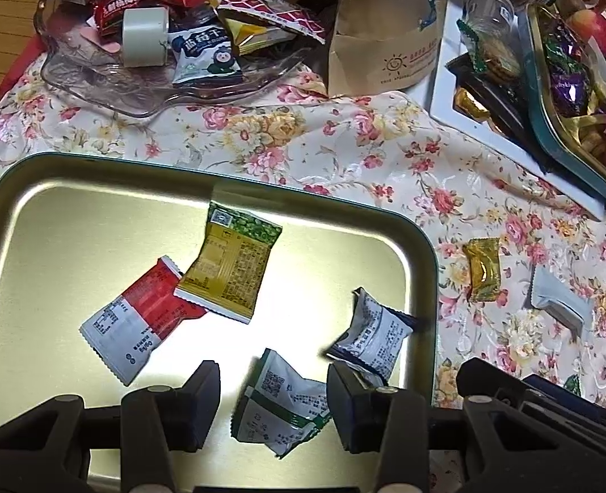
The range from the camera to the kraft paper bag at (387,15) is twenty-eight centimetres.
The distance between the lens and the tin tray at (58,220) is twenty-six centimetres.
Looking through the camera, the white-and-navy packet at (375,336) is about twenty-six centimetres away.
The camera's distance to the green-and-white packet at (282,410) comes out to twenty-four centimetres.
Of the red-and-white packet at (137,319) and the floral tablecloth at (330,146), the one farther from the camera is the floral tablecloth.
